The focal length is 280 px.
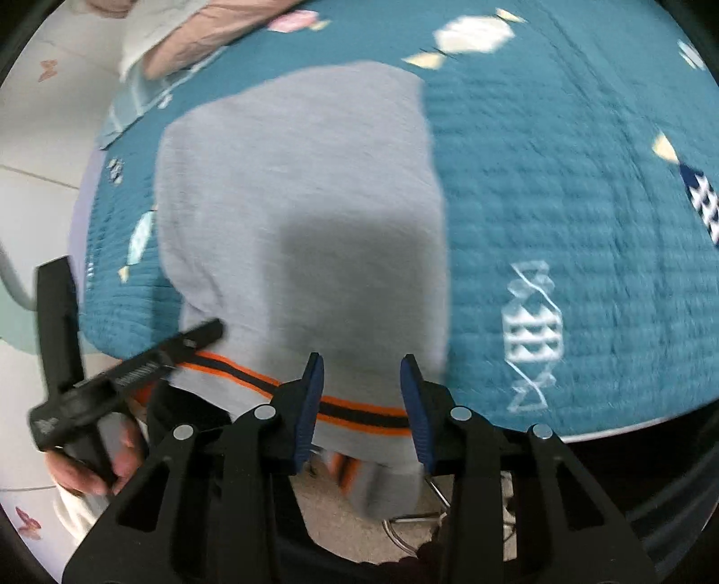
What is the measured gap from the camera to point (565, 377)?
137 mm

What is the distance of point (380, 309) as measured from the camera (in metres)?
0.18

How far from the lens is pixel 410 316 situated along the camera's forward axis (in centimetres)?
17.2

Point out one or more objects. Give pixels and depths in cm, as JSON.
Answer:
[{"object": "hem", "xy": [359, 411], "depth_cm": 16.9}, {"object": "sweatshirt", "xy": [305, 202], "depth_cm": 18.9}, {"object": "bedspread", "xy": [584, 189], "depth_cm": 13.9}]

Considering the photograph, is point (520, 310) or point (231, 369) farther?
point (231, 369)

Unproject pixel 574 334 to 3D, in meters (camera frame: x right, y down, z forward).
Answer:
(0.139, 0.028, 0.138)

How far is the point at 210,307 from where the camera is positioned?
0.22m

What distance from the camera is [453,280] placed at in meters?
0.17

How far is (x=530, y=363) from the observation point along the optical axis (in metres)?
0.15

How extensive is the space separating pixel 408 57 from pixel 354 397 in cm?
30.7

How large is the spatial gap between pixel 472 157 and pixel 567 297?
0.382 feet

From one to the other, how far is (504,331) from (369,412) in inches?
3.96

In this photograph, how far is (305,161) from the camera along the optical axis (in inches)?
7.56

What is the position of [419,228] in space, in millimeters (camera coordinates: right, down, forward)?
(38, -40, 170)

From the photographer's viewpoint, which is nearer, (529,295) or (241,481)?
(241,481)

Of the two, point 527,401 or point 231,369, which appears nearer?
point 527,401

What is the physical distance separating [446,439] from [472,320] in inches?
4.23

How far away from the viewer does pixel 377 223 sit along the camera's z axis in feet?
0.57
